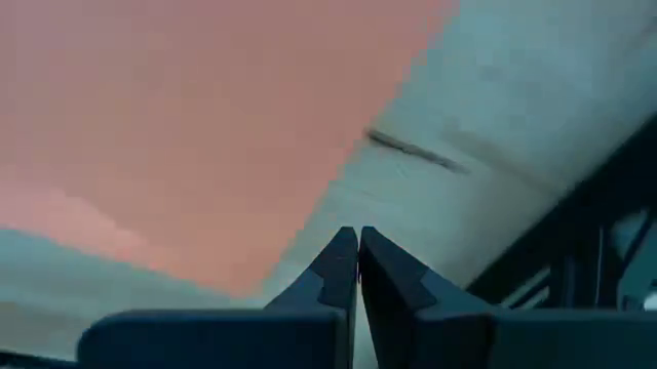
Query: From where this photo was taken, how far away is the surface at (607,62)? A rough figure will do.
Result: 121 mm
Query: Judging from the image, how far is the surface at (486,268) from the surface at (147,18)? A rough figure will do.
Result: 193 mm
Query: The surface at (486,268) — depth? A rough figure will do.
Result: 185 mm
Query: what is distance between the surface at (84,38) and the surface at (101,64)
A rough figure will do.
Result: 8 mm
Query: Along the viewing direction, how far away is the surface at (312,187)? A rough figure will do.
Result: 148 mm
Query: Please tell me whether the surface at (272,275) or the surface at (84,38) is farther from the camera.
Result: the surface at (272,275)
Query: how far away is the surface at (147,18) from the camera in this shot
A rough figure will do.
Result: 106 mm
Query: How far is the surface at (101,64) from where the picture was taken? A rough figure will do.
Result: 113 mm
